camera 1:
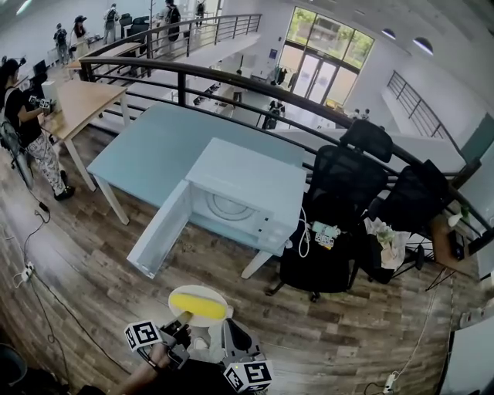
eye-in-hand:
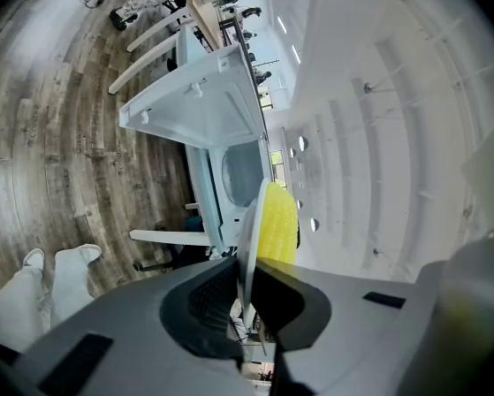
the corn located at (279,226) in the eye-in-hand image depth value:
11.3 cm
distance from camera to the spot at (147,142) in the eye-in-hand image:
94.2 cm
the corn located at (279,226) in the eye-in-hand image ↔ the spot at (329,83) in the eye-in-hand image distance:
484.0 cm
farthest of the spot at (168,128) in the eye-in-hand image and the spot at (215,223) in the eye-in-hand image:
The spot at (215,223) in the eye-in-hand image
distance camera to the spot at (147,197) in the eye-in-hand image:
94.2 cm
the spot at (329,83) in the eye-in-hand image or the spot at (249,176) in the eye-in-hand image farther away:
The spot at (329,83) in the eye-in-hand image
